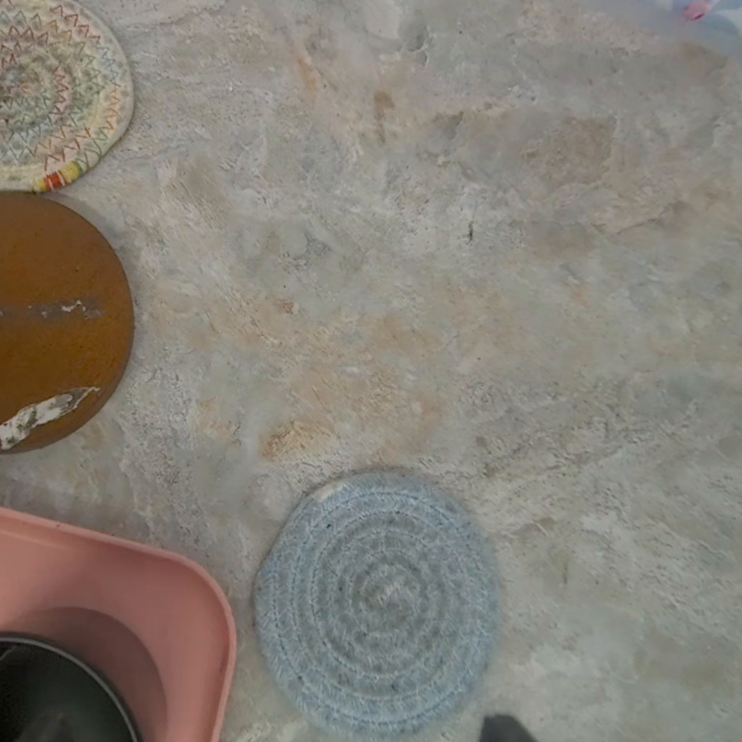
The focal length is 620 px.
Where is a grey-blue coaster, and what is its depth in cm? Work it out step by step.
Position in the image: (380, 581)
Edges: (272, 548), (486, 667)
Apparent span = sqrt((486 - 272)^2 + (667 - 548)^2) = 245 px
Real span ≈ 10.6 cm
Depth = focal length * real span / apparent span = 620 * 10.6 / 245 = 26.8 cm
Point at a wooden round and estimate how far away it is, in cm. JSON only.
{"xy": [0, 305], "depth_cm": 27.4}
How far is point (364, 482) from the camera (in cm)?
27.9
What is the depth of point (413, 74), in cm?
34.1
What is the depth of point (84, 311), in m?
0.277
